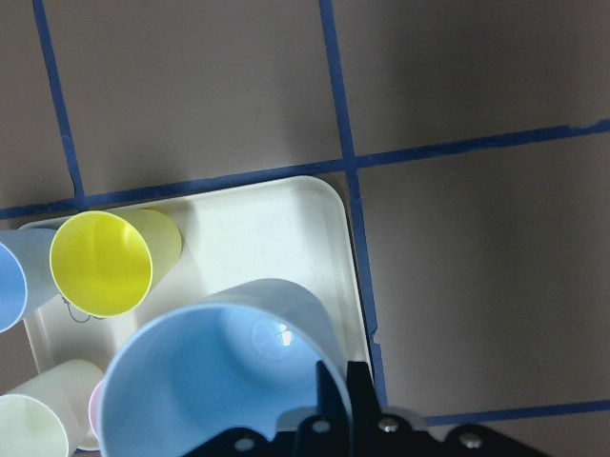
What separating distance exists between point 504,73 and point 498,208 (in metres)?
0.106

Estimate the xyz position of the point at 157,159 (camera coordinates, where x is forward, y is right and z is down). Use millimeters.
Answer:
(379, -129, -61)

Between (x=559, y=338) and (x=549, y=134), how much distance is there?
17.4 centimetres

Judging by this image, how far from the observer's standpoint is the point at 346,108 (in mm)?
361

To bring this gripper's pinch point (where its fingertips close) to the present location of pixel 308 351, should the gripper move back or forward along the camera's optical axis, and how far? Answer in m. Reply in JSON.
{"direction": "forward", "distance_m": 0.055}

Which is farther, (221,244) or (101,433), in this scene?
(221,244)

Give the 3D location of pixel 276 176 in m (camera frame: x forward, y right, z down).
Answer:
(0.374, -0.026, -0.046)

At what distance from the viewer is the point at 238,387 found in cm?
21.0

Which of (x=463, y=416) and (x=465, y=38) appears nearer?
(x=465, y=38)

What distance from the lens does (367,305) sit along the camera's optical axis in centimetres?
38.8

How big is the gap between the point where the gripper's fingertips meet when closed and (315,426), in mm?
49

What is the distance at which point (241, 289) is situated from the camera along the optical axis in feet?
0.685

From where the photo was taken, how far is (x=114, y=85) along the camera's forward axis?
37.1cm

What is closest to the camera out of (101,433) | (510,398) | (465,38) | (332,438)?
(332,438)

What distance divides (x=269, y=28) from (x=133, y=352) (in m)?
0.287

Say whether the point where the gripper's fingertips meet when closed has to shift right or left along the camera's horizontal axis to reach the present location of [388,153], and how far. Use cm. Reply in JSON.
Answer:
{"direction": "right", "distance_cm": 5.4}

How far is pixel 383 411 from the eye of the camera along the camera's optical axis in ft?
0.396

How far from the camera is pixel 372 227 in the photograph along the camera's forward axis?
14.79 inches

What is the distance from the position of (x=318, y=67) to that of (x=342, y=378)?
0.284 meters

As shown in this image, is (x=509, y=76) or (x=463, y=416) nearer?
(x=509, y=76)

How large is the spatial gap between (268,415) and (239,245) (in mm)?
202

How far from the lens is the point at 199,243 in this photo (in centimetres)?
38.7

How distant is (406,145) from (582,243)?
0.167 m

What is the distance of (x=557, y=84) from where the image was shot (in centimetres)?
34.6

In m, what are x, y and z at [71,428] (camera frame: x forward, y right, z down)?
(0.331, -0.178, 0.150)

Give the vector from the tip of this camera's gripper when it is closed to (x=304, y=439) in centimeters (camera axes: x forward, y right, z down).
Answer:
(-5.2, -1.3, -0.6)

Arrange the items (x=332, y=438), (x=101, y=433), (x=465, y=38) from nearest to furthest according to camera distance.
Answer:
(x=332, y=438) → (x=101, y=433) → (x=465, y=38)
